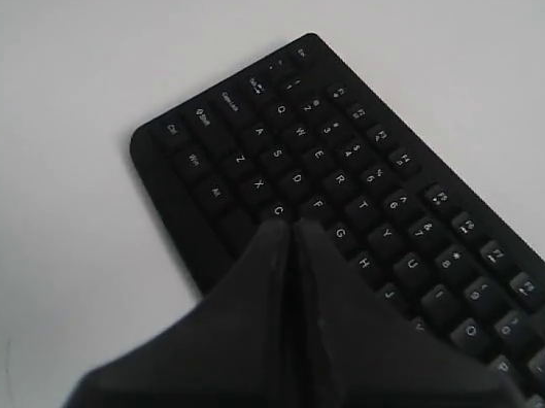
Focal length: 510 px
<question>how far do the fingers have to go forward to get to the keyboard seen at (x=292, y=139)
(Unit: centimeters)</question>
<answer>17.3 cm forward.</answer>
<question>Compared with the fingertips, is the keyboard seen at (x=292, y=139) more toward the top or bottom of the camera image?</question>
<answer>Top.</answer>
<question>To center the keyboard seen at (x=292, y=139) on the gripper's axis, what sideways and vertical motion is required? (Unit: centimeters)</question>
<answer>0.5 cm right, then 2.7 cm down.</answer>
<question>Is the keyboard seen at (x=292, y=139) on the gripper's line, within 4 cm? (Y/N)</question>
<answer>Y</answer>
